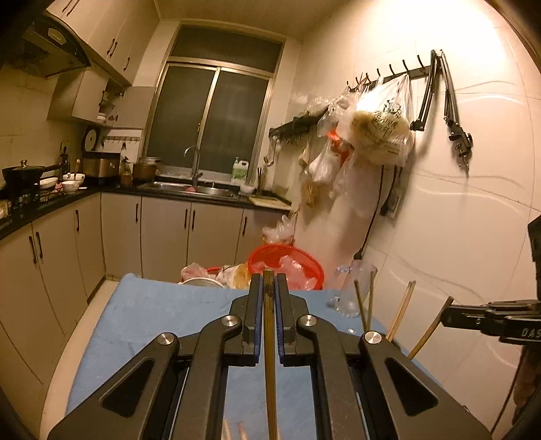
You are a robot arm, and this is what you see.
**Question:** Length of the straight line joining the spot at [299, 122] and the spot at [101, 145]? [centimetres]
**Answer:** That's roughly 180.8 centimetres.

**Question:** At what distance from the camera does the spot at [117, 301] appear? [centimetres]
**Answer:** 35.1 centimetres.

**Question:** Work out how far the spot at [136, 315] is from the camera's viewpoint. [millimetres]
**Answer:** That's 340 millimetres.

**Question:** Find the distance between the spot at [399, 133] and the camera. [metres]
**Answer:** 0.502 metres or so.

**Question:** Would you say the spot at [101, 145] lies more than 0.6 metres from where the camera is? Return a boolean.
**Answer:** True

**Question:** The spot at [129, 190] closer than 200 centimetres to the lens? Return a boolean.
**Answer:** True

